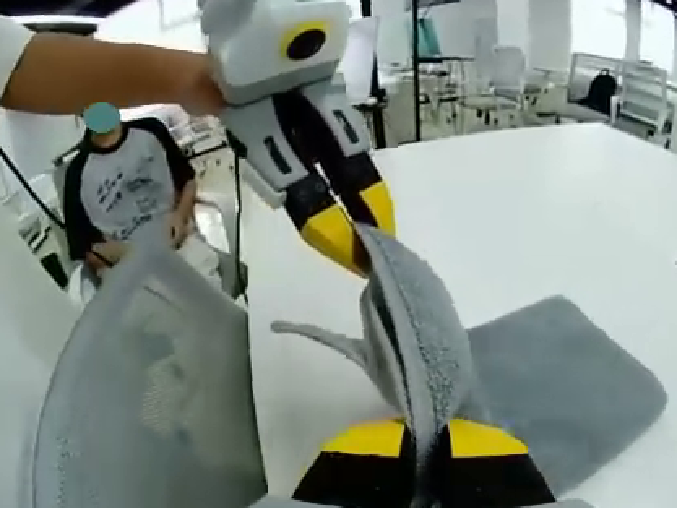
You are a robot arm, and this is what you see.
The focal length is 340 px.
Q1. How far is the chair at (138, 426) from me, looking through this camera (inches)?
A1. 8.7 inches

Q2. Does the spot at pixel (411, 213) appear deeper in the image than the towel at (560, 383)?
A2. yes

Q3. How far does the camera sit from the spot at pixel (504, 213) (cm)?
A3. 51.9 centimetres

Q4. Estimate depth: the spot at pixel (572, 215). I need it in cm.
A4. 47.9 centimetres

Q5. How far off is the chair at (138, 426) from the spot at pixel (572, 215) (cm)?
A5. 65.1 centimetres

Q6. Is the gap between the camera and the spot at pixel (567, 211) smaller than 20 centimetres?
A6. no

